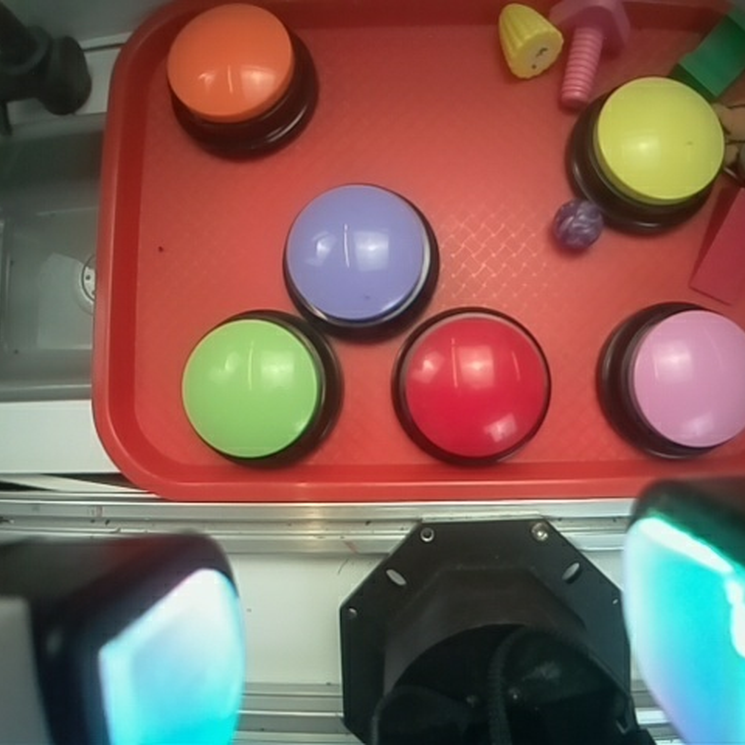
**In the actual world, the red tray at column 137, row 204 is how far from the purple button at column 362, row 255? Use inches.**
About 5.9 inches apart.

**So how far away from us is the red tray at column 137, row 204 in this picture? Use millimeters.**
It's roughly 293 millimeters from the lens.

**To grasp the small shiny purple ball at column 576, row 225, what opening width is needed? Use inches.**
Just about 1.1 inches.

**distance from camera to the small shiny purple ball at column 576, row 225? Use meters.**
Maybe 0.270 meters.

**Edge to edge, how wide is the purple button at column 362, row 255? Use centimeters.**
Around 7.6 centimeters, I'd say.

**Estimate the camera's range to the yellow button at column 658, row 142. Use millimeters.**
It's 260 millimeters away.

